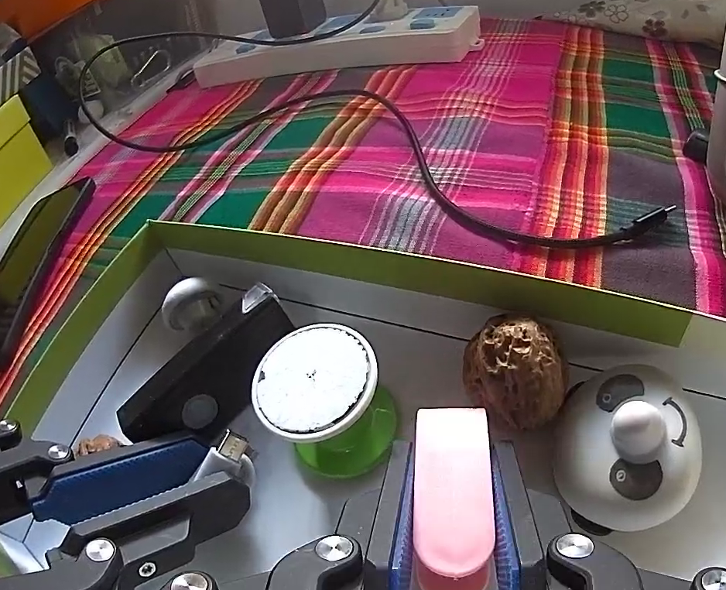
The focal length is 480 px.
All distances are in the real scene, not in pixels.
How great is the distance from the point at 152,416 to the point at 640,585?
13.3 centimetres

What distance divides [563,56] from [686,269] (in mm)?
219

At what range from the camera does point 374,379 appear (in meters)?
0.113

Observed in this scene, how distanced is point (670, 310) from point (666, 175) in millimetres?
120

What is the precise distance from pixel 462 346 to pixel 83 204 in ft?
0.960

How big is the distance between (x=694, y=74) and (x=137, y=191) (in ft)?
1.290

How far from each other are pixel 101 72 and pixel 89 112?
0.048m

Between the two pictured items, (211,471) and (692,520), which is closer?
(692,520)

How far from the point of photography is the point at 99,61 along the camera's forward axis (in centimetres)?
43.0

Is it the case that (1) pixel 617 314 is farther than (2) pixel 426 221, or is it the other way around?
(2) pixel 426 221

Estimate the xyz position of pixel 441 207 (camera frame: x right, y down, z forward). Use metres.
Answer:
(0.032, -0.037, 0.196)

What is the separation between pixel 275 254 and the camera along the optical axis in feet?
0.532

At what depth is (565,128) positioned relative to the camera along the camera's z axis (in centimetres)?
22.3

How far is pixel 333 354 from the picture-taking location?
4.73 inches

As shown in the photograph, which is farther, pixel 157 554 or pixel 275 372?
pixel 275 372

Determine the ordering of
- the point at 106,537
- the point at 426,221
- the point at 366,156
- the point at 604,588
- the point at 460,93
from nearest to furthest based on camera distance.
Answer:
1. the point at 604,588
2. the point at 106,537
3. the point at 426,221
4. the point at 366,156
5. the point at 460,93

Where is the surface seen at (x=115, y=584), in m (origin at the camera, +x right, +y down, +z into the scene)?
(-0.057, 0.060, 0.079)

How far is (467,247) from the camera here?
177mm

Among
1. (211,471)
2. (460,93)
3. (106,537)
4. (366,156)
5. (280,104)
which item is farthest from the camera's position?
(280,104)

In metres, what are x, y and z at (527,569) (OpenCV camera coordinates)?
(0.026, 0.045, 0.066)

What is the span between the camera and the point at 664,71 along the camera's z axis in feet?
0.848

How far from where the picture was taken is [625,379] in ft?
0.349

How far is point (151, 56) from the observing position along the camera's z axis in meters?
0.484
